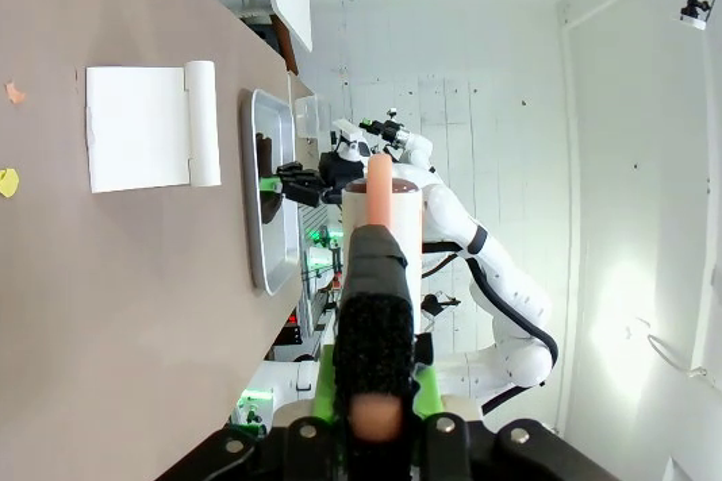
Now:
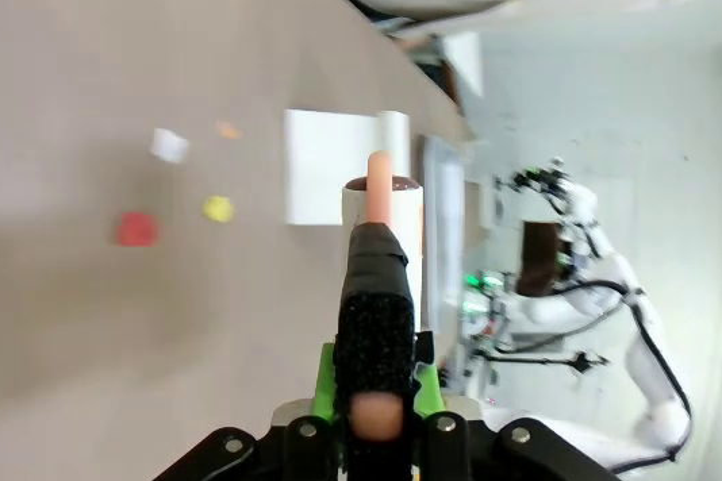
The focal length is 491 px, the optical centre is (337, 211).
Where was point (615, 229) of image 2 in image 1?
[453, 174]
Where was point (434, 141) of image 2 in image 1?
[260, 95]
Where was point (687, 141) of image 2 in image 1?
[524, 87]
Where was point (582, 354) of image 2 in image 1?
[432, 297]
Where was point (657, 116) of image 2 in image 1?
[493, 64]
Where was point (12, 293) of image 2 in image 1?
out of view
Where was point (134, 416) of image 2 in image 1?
out of view
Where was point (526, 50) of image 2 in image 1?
[359, 4]
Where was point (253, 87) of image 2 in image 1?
[45, 44]
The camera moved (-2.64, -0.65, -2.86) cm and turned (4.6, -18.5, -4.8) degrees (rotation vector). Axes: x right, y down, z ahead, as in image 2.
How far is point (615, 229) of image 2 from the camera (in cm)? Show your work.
Match in image 1: (453, 174)
Lens distortion: too large to triangulate
Depth ≈ 340.8 cm
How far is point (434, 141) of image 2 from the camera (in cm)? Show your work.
Match in image 1: (260, 95)
Lens distortion: small
Corrected for the turn = (260, 95) rotated by (-4.6, 18.5, 4.8) degrees = (428, 136)
Parallax in x = 428 - 434 = -6 px, too small to triangulate
Depth ≈ 86.4 cm
